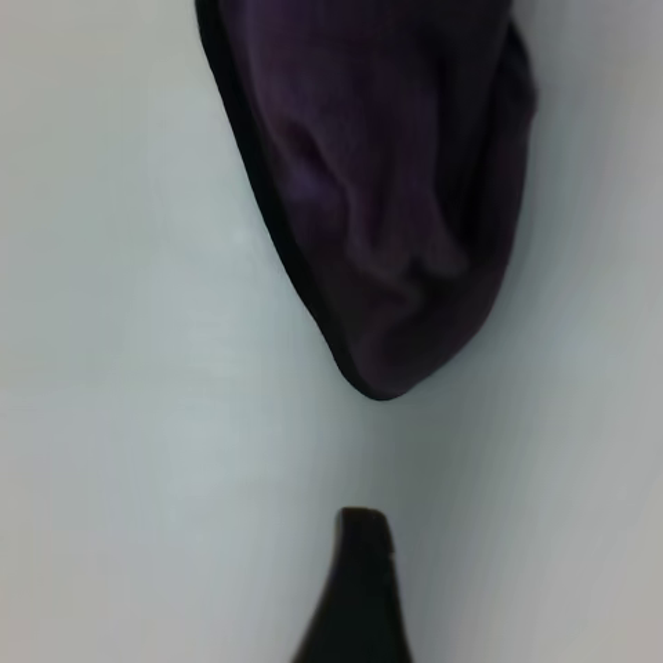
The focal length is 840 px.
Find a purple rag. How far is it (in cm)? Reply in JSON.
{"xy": [379, 113], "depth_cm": 28.1}
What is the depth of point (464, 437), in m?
0.353
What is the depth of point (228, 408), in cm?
34.7
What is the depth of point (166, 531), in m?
0.370
